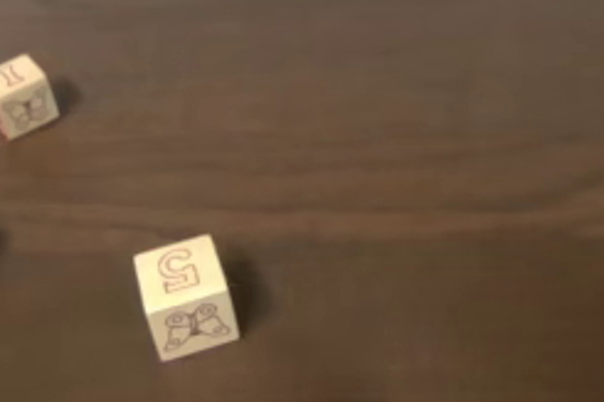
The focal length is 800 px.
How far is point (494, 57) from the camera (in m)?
0.414
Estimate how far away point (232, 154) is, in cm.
38.8
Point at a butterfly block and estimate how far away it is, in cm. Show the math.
Location: (16, 87)
Endpoints: (3, 62), (33, 130)
Apparent span = √((33 - 3)² + (130 - 62)²) = 74 px
Real span ≈ 3.9 cm
Distance = focal length × real span / apparent span = 800 × 3.9 / 74 = 42.2 cm
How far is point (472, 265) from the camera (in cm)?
31.0
